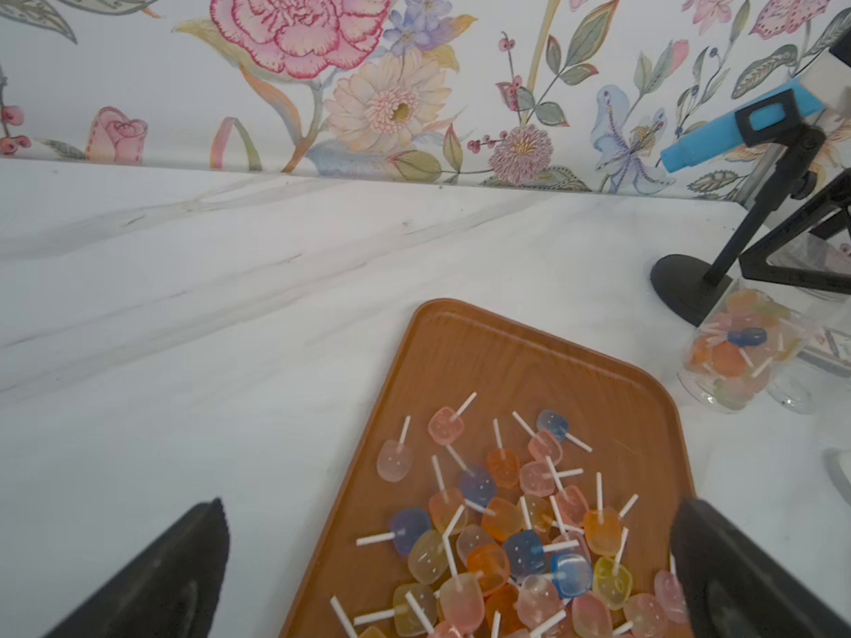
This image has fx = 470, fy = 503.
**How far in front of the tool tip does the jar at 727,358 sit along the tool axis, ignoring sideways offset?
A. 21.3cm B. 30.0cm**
A

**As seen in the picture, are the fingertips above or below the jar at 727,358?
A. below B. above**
A

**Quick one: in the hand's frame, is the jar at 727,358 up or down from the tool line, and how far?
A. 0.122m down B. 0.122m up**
A

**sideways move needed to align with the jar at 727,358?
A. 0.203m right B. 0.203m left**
A

